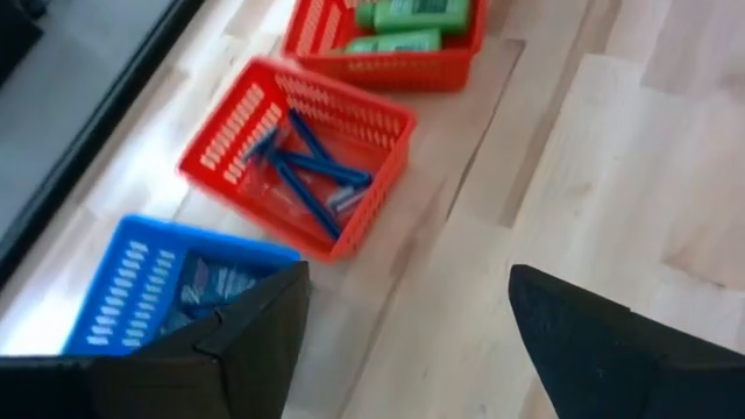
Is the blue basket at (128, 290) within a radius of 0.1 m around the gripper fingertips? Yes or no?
No
